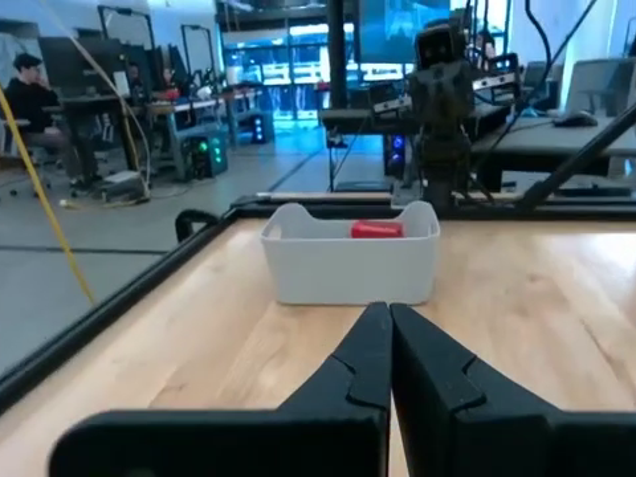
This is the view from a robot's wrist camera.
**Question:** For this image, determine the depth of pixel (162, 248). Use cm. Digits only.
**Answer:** 294.7

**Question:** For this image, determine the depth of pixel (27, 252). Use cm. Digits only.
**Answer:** 310.5

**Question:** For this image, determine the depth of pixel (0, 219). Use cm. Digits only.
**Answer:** 383.9

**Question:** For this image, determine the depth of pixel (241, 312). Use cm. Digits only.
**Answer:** 48.4

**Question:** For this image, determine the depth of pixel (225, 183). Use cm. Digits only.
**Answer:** 440.2

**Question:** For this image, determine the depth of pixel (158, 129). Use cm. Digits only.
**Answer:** 452.7

